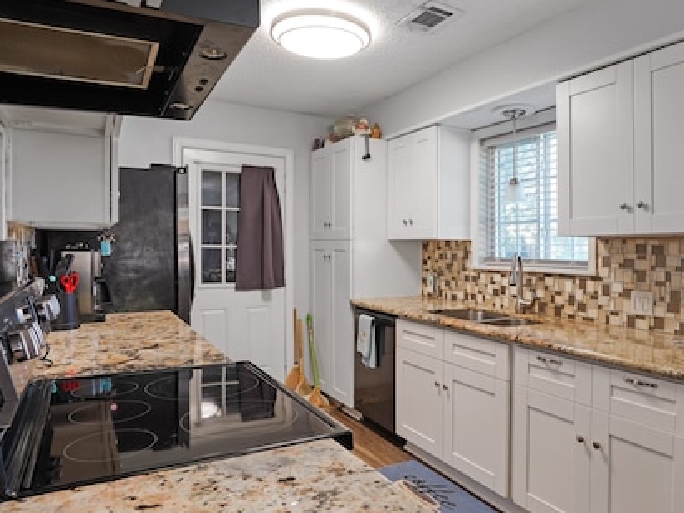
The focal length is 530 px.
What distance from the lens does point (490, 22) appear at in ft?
8.71

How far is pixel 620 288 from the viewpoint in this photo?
8.34 ft

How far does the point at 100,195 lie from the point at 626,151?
2.38m

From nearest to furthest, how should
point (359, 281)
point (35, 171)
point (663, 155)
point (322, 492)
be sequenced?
1. point (322, 492)
2. point (663, 155)
3. point (35, 171)
4. point (359, 281)

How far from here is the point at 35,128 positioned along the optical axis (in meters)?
2.34

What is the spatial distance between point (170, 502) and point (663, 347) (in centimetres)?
197

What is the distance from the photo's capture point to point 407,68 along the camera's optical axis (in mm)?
3428

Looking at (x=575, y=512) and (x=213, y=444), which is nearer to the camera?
(x=213, y=444)

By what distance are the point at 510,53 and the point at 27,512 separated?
9.33 ft

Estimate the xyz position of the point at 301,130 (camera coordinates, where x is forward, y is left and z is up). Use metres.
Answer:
(4.72, 0.33, 1.10)

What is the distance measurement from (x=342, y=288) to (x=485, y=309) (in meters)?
1.16

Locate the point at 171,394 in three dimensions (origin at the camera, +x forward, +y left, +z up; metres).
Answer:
(1.42, 0.43, -0.35)

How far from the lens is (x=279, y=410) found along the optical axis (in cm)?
125

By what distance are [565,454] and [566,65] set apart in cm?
181

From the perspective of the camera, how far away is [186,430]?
1150mm

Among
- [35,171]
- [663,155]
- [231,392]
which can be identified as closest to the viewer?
[231,392]

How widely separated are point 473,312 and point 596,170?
1.33 meters

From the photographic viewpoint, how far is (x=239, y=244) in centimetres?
445

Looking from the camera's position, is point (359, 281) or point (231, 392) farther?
point (359, 281)

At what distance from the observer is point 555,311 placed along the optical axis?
9.65 feet

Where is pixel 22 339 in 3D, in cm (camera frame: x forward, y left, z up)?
(103, 56, -15)

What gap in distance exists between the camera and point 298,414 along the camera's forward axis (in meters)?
1.22

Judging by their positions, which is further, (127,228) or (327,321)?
(327,321)
